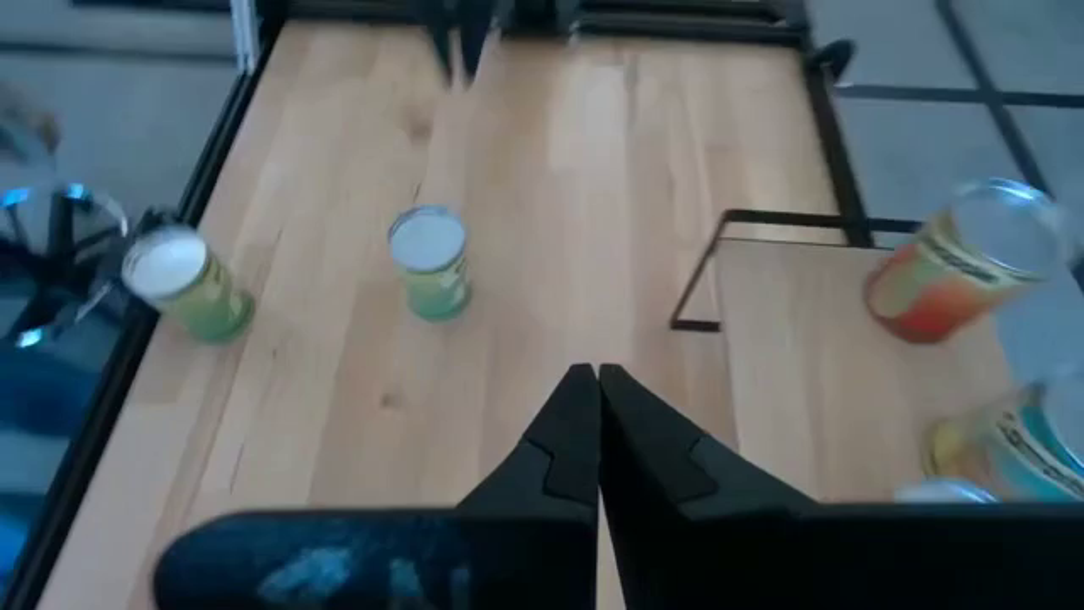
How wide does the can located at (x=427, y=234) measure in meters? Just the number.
0.058

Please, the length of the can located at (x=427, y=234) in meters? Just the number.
0.112

